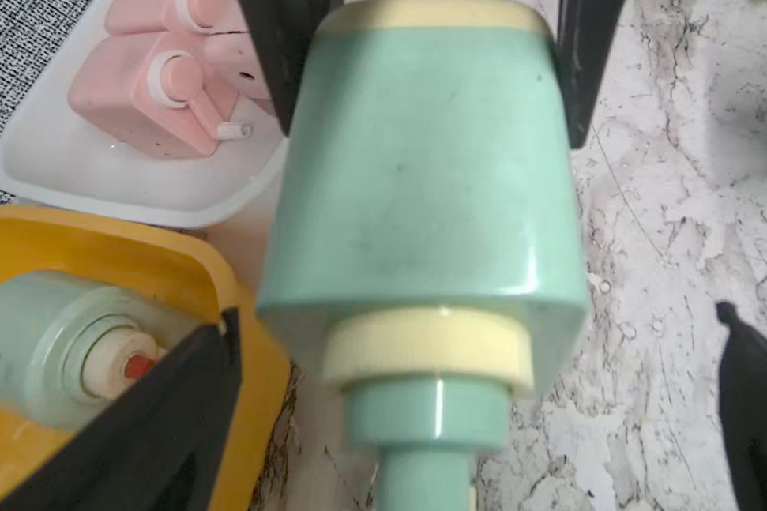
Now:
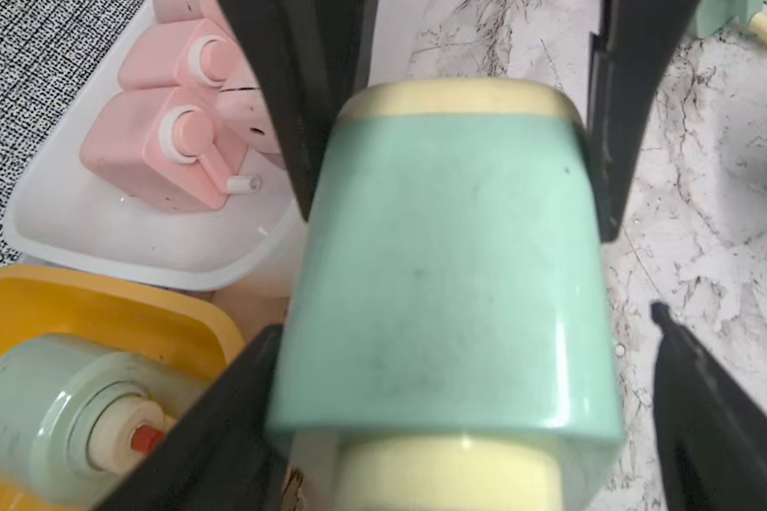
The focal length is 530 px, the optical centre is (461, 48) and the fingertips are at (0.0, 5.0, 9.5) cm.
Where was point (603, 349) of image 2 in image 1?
[570, 230]
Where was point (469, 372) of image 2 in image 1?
[448, 251]
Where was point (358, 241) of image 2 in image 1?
[340, 141]
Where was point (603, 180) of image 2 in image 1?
[572, 87]
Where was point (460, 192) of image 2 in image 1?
[437, 97]
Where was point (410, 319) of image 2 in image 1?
[393, 207]
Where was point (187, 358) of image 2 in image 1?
[179, 296]
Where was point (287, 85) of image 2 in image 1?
out of view
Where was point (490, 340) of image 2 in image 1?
[468, 224]
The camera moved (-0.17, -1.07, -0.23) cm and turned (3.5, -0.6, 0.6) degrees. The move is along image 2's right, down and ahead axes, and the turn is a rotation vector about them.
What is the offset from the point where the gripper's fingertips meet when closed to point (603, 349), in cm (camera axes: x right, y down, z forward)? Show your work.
Match in image 1: (570, 230)
Lens distortion: small, but non-square pixels can throw off triangulation
Estimated depth ≈ 7.8 cm
Right of the camera ≈ 2.1 cm
Down from the camera ≈ 4.1 cm
From the fingertips = (right, down, depth) - fingertips = (2.1, 4.1, 7.8) - (0.0, 5.0, 9.5) = (2.1, -0.9, -1.7) cm
Would the fingertips close on that exact spot? maybe
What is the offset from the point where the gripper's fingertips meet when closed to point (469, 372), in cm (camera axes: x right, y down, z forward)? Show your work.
Match in image 1: (448, 251)
Lens distortion: small, but non-square pixels can throw off triangulation
Estimated depth ≈ 7.3 cm
Right of the camera ≈ 0.1 cm
Down from the camera ≈ 4.2 cm
From the fingertips = (right, down, depth) - fingertips = (0.1, 4.2, 7.3) - (0.0, 5.0, 9.5) = (0.1, -0.8, -2.2) cm
Would the fingertips close on that exact spot? maybe
